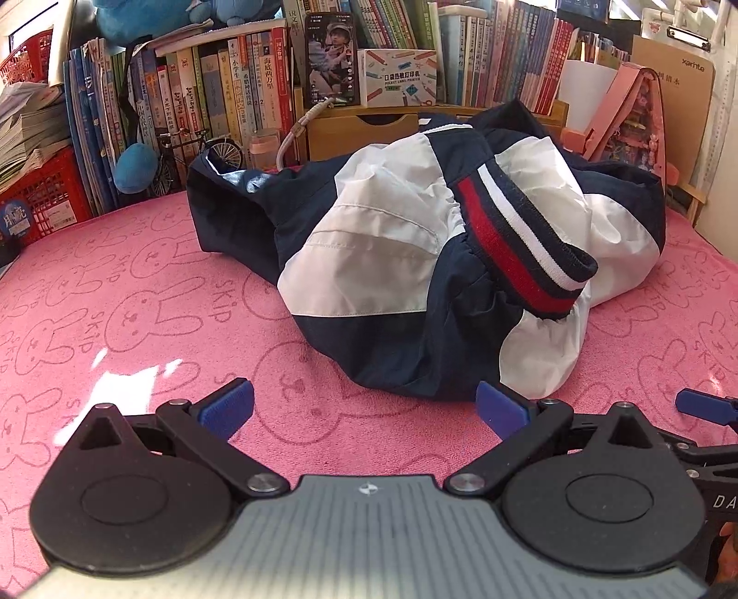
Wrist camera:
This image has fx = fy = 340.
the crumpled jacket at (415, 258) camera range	210 millimeters
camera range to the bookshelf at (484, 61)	457 millimeters
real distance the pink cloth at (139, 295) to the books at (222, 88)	364 millimeters
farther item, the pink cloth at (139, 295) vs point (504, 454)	the pink cloth at (139, 295)
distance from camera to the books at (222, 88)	434 millimeters
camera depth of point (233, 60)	399 millimeters
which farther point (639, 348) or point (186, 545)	point (639, 348)
